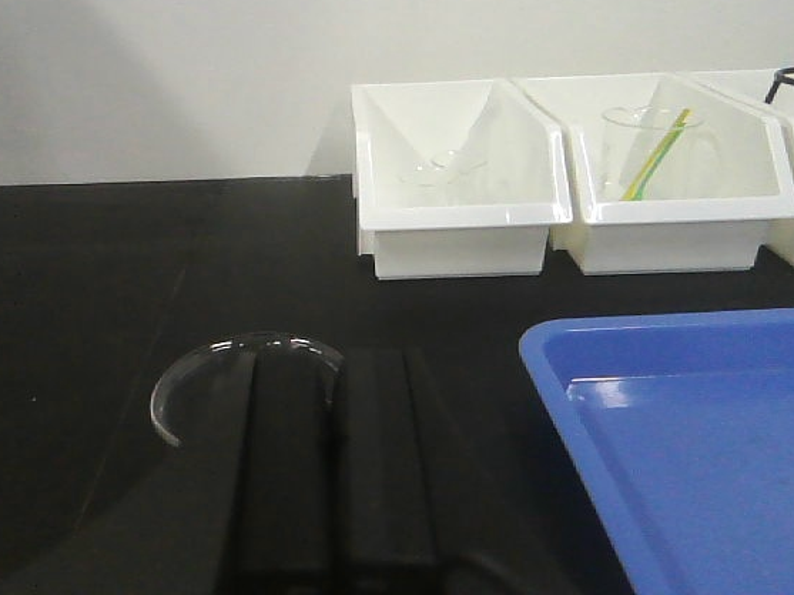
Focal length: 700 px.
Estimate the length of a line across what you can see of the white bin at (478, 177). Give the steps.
True size ≈ 15.3 cm
Edges: (355, 183), (564, 174)
Apparent size = √((564 − 355)² + (183 − 174)²) = 209 px
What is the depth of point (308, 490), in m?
0.081
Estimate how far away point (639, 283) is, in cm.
52.5
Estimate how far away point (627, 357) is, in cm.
41.4
